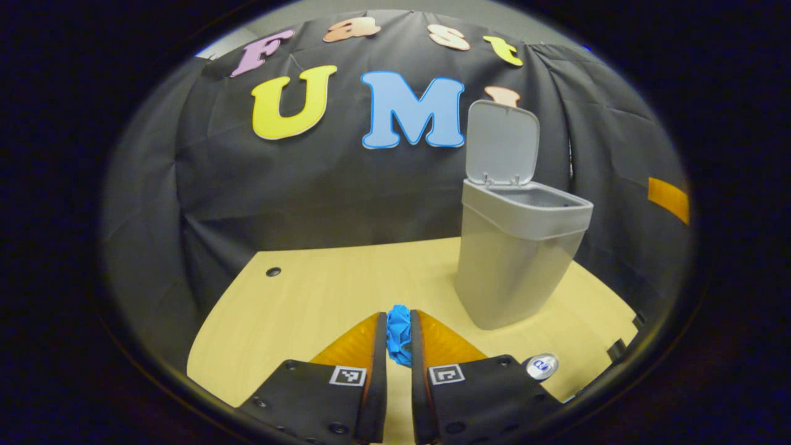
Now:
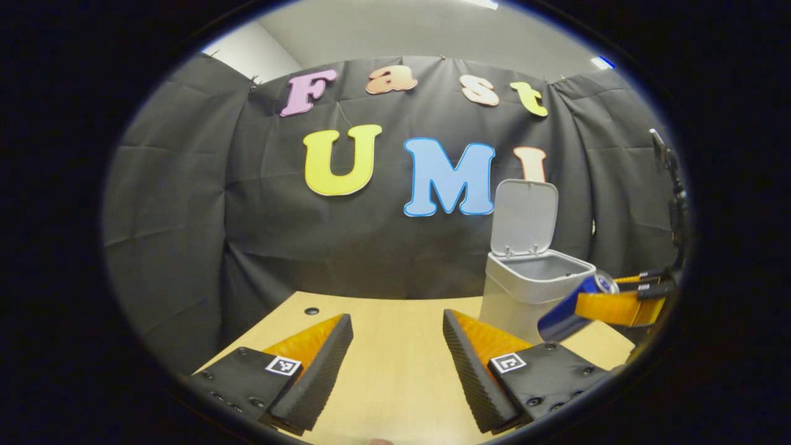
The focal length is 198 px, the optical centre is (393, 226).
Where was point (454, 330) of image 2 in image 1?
on the gripper
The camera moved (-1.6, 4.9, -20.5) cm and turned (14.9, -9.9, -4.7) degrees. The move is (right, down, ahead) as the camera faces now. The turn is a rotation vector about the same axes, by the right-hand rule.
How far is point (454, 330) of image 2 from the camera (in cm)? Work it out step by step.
Same point in image 1: it moves with the camera, so can't triangulate
Estimated depth ≈ 10.8 cm
